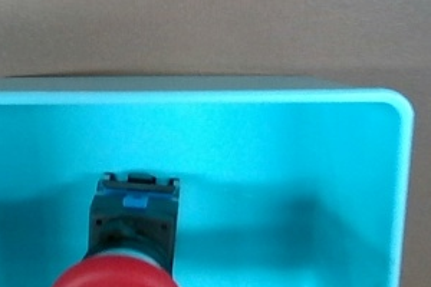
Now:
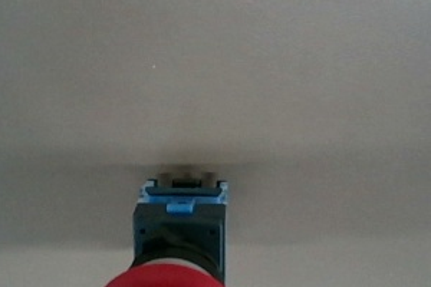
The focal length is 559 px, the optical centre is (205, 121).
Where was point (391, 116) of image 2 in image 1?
out of view
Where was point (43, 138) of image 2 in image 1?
out of view
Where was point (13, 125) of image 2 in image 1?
out of view
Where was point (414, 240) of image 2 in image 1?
out of view
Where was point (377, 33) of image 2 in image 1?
out of view
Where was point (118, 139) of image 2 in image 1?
out of view
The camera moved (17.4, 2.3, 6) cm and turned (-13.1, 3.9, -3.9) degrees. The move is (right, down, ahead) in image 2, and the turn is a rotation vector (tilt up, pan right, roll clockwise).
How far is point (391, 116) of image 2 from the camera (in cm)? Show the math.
Match in image 1: out of view, so can't triangulate
Estimated depth: about 21.2 cm
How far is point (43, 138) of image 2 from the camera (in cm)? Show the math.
Match in image 1: out of view, so can't triangulate
Estimated depth: about 20.5 cm
